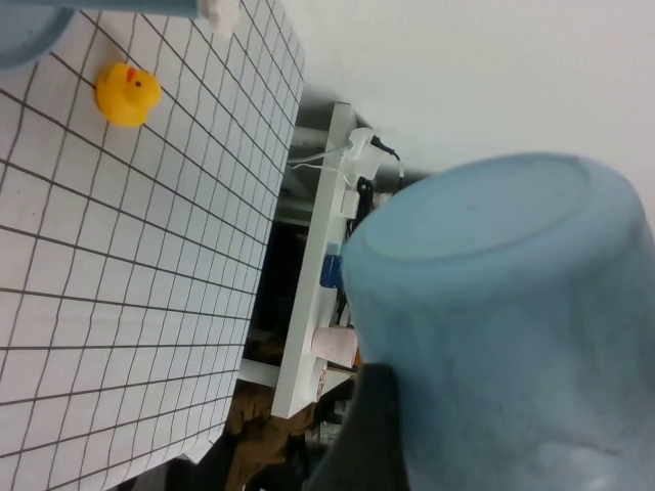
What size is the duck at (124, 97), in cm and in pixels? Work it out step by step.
Real size ≈ 4.7 cm
Opposite edges: (115, 125), (135, 67)
Size in the image = √((135 - 115)² + (125 - 67)²) = 61 px
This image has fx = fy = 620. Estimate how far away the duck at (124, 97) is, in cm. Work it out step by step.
Depth = focal length · real size / size in the image = 620 · 4.7 / 61 = 47.8 cm
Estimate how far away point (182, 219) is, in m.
0.629
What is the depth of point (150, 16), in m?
0.513
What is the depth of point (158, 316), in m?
0.607
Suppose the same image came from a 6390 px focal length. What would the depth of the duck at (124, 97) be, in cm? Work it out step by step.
Depth = focal length · real size / size in the image = 6390 · 4.7 / 61 = 492.3 cm
